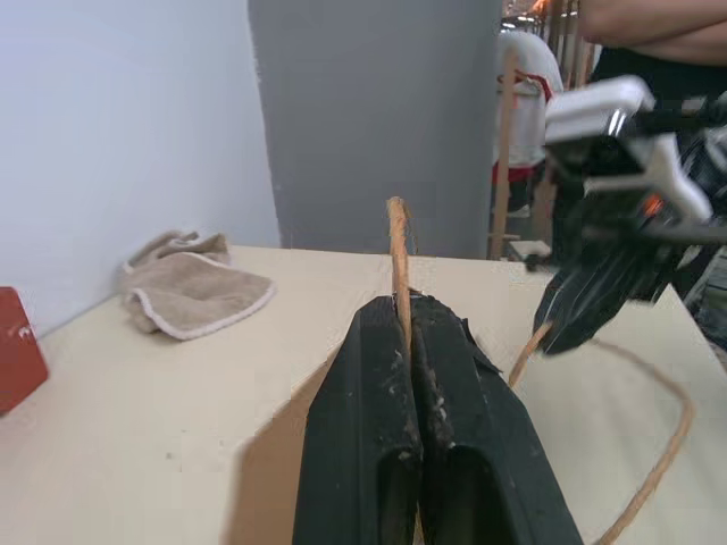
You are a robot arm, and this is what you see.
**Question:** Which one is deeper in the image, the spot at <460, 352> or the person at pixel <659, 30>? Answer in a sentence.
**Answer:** I think the person at pixel <659, 30>.

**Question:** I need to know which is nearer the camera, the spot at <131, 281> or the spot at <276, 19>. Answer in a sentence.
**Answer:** That's the spot at <131, 281>.

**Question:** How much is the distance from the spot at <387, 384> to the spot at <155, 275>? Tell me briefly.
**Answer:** About 636mm, straight-line.

